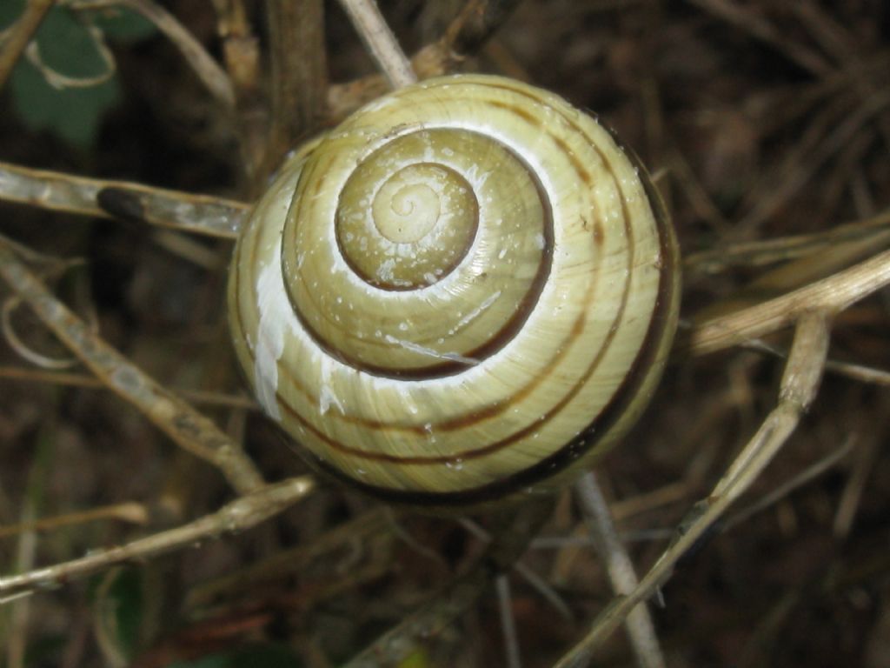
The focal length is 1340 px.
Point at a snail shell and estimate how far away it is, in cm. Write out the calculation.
Pixel: (456, 292)
Edges: (243, 364), (667, 221)
Apparent size = sqrt((667 - 243)**2 + (364 - 221)**2) = 447 px
Real size ~ 2.1 cm
Depth = focal length * real size / apparent size = 1340 * 2.1 / 447 = 6.3 cm
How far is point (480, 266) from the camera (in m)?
0.062
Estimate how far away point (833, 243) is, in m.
0.084
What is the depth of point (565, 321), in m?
0.062
